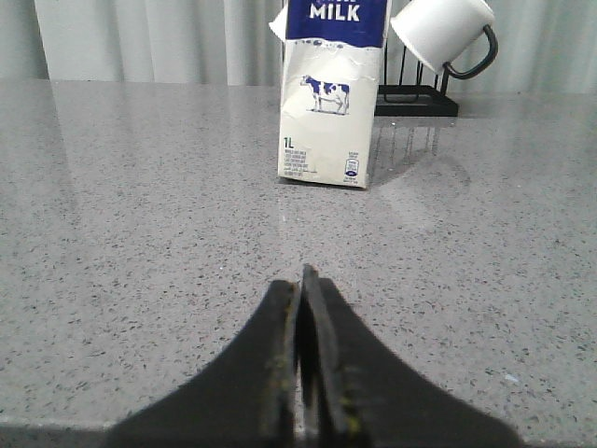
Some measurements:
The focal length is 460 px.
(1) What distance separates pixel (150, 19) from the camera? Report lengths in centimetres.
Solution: Close to 70.9 centimetres.
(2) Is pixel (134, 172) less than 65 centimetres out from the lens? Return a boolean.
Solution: true
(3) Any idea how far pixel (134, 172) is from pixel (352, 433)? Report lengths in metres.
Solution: About 0.379 metres.
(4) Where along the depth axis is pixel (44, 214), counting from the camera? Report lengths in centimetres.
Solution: Approximately 32.6 centimetres.
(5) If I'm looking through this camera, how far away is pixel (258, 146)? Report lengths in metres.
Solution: It's 0.474 metres away.
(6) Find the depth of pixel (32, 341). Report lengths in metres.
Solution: Estimated at 0.212 metres.
